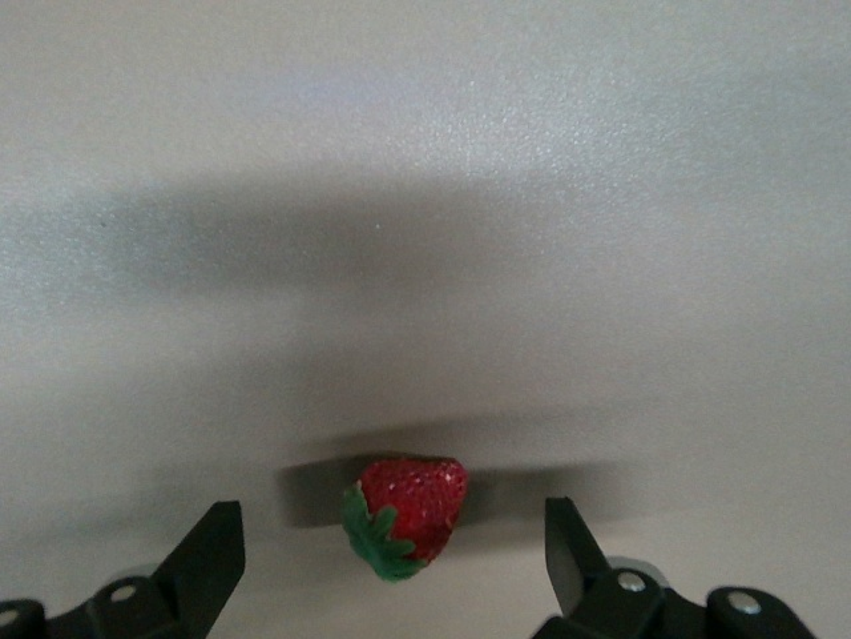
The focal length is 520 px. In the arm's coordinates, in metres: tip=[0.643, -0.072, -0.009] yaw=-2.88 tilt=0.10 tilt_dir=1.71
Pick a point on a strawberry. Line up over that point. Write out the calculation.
Strawberry: pixel (403, 505)
Going straight down, the gripper lands at: (394, 509)
Offset right in the image ~ 0.005 m
Offset up in the image ~ 0.013 m
Image right, in the arm's axes = (cos(yaw), sin(yaw)) = (cos(-2.88), sin(-2.88)) = (-0.966, -0.259)
Image up, in the arm's axes = (-sin(yaw), cos(yaw)) = (0.259, -0.966)
Move = offset right * image right + offset up * image up = 0.005 * (-0.966, -0.259) + 0.013 * (0.259, -0.966) = (-0.001, -0.014) m
Target = tip + move = (0.643, -0.072) + (-0.001, -0.014) = (0.642, -0.086) m
Length of the move = sqrt((-0.001)**2 + (-0.014)**2) = 0.014 m
Lined up already (within 0.02 m)? 0.014 < 0.02, so yes
